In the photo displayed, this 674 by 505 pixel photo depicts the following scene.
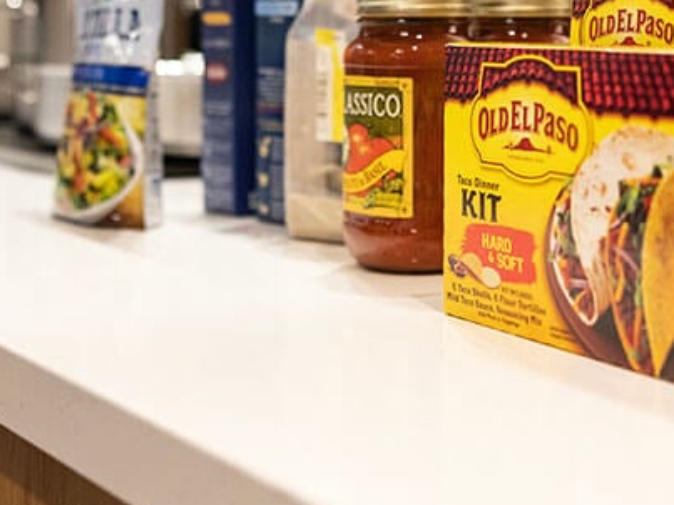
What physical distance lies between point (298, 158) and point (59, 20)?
0.74 metres

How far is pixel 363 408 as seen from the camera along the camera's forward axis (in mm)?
710

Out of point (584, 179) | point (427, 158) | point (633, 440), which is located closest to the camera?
point (633, 440)

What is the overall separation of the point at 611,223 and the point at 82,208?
2.04 ft

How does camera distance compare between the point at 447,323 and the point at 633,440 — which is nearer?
the point at 633,440

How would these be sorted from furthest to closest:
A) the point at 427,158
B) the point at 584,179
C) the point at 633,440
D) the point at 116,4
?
the point at 116,4, the point at 427,158, the point at 584,179, the point at 633,440

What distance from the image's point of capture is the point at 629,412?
0.71 metres

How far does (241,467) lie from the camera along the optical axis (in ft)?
2.02

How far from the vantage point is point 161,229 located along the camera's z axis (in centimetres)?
129

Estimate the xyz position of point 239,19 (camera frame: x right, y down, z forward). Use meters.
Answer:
(-0.08, -0.20, 1.34)

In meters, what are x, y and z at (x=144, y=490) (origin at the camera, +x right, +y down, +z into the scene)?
(-0.08, 0.10, 0.69)

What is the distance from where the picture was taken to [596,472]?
0.62 metres

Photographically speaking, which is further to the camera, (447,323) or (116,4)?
(116,4)

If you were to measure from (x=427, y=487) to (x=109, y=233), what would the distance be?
28.1 inches

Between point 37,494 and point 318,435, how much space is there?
0.27 metres

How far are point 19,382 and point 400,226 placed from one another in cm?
32

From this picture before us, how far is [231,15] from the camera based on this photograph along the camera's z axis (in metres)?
1.34

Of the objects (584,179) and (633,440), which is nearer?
(633,440)

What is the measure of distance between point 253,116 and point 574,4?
49 centimetres

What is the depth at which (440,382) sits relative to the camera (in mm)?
765

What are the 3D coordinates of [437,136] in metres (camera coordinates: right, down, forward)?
(0.07, -0.08, 1.03)

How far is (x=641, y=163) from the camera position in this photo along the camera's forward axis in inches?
29.4

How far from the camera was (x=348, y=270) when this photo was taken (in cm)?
109
